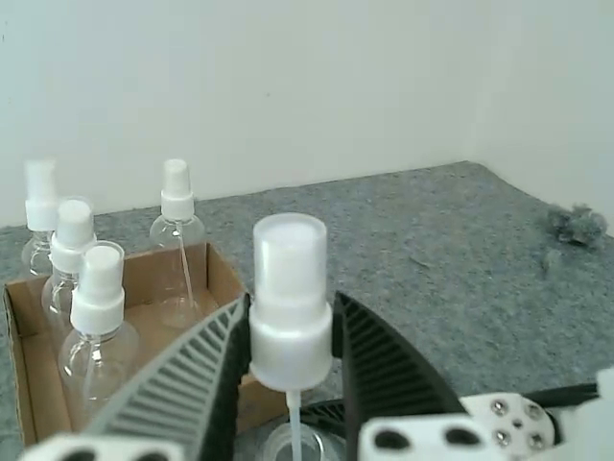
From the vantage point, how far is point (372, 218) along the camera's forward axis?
590 millimetres

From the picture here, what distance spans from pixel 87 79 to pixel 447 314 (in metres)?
0.426

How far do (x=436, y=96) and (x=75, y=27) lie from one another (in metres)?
0.519

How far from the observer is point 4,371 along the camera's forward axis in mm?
309

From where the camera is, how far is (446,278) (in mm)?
486

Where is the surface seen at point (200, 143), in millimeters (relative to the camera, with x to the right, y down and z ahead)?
(-129, -109, 529)

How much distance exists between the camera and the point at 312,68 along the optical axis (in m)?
0.557

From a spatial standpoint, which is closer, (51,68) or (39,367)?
(39,367)

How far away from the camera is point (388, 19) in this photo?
22.75 inches

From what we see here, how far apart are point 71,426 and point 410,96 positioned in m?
0.602

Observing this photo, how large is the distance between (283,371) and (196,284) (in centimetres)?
28.2

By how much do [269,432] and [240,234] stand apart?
25.6cm

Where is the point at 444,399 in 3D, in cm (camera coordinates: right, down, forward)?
(2.7, 3.2, 8.4)

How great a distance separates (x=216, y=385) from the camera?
3.51 inches

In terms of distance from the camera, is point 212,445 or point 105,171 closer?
point 212,445

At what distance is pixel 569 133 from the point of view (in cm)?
66.7

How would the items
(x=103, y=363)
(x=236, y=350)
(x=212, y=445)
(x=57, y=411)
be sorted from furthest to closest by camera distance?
(x=57, y=411)
(x=103, y=363)
(x=236, y=350)
(x=212, y=445)

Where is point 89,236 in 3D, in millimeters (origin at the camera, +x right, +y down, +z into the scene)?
(-118, 2, 236)

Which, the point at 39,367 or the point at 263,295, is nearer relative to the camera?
the point at 263,295

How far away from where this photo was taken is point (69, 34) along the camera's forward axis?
1.328 feet

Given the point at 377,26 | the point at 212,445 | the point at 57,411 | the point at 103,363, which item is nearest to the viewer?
the point at 212,445

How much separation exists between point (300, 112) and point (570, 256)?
15.81 inches

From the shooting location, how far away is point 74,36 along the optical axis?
0.407 m
